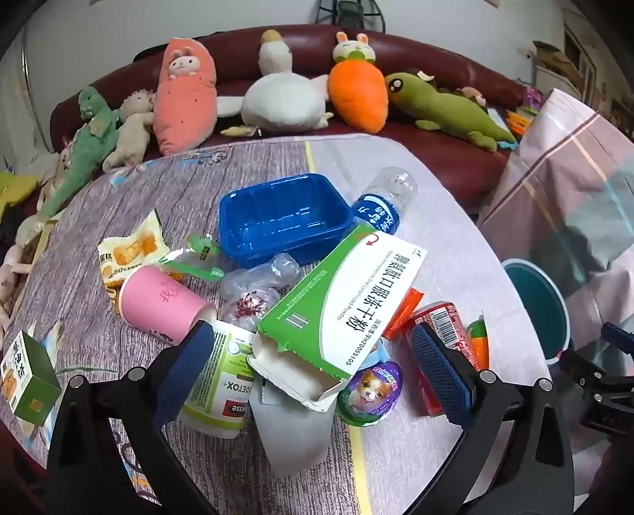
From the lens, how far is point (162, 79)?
622 millimetres

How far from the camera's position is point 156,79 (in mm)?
670

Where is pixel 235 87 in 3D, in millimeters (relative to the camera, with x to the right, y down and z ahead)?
(-310, -705, 795)

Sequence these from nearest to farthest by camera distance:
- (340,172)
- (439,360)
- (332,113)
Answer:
(439,360) < (340,172) < (332,113)

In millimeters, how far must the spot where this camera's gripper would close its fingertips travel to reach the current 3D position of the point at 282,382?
53

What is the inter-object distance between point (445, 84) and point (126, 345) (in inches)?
59.15

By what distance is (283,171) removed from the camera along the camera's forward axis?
439 millimetres

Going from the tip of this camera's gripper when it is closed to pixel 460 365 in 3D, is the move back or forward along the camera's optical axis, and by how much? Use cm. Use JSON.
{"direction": "back", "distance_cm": 6.1}

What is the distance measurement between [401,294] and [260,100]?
670mm

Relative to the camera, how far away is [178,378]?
0.231ft

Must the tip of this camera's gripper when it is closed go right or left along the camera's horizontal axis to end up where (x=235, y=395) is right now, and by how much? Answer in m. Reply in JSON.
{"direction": "left", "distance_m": 0.054}

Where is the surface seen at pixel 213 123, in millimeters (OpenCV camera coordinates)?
(-357, -495, 751)

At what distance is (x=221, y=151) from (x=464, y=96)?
0.962 m

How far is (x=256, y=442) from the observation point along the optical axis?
0.520 feet

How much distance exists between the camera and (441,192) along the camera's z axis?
15.82 inches

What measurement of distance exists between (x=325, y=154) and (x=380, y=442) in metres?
0.496

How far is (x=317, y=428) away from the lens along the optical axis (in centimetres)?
16.0

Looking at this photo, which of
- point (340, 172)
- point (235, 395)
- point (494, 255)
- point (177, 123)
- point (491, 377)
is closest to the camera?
point (491, 377)

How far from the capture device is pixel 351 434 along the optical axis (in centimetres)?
16.7

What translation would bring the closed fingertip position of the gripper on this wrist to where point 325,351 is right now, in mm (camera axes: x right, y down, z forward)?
(9, 20, 4)

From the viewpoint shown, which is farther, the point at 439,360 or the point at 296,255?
the point at 296,255

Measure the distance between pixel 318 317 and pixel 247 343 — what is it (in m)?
0.061

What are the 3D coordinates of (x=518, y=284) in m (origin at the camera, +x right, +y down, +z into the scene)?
(0.470, 0.060, 0.399)

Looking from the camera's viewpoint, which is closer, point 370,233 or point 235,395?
point 235,395

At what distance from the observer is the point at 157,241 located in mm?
265

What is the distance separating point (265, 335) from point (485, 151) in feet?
3.324

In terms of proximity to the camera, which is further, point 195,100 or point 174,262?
point 195,100
